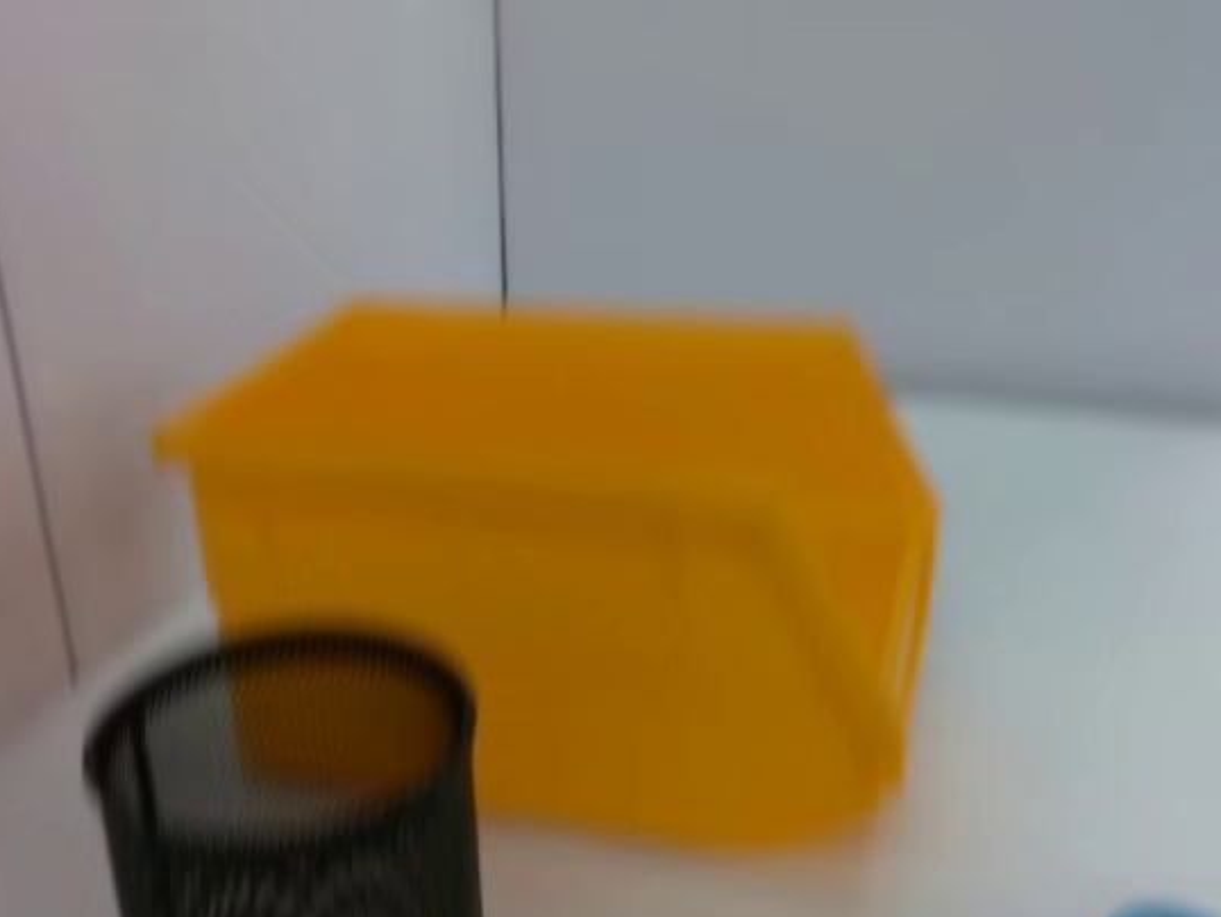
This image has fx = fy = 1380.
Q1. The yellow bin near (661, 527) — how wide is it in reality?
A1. I'd say 0.223 meters.

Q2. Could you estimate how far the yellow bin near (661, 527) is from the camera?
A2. Looks like 0.361 meters.

